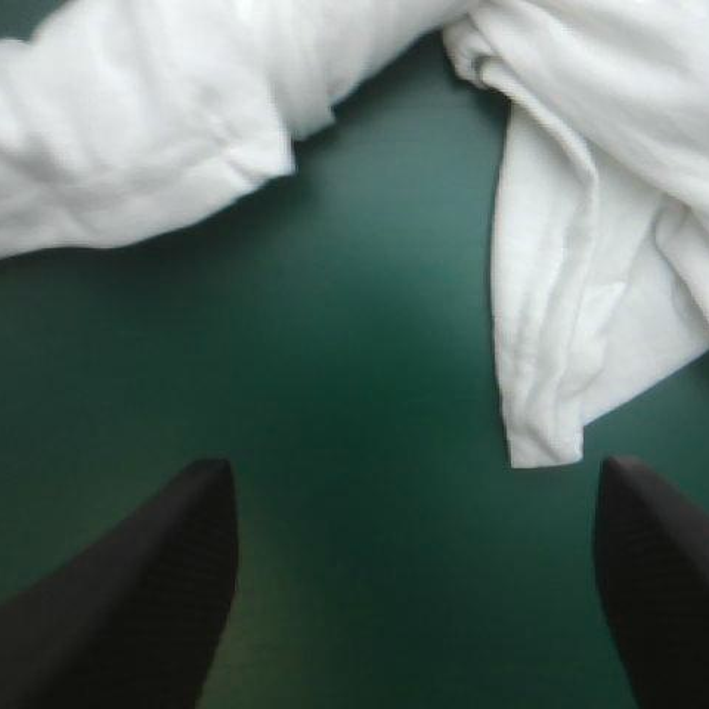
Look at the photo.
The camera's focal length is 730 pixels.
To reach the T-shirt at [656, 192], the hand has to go right.
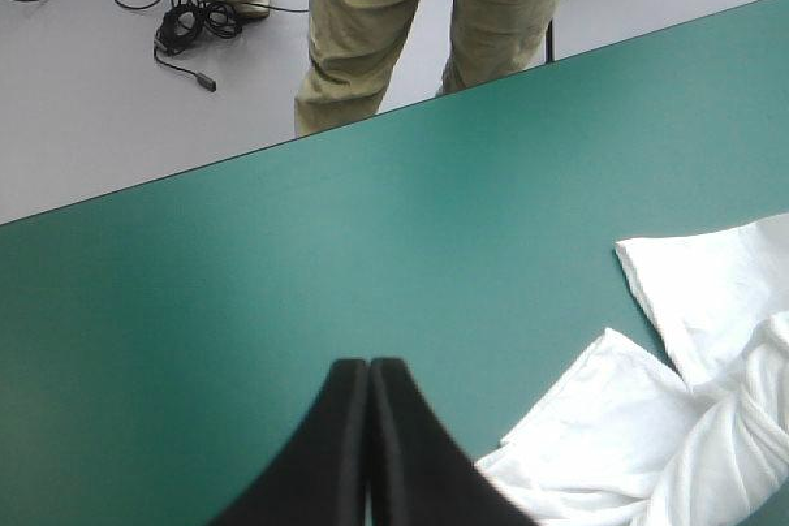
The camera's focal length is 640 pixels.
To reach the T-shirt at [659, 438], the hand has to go right.
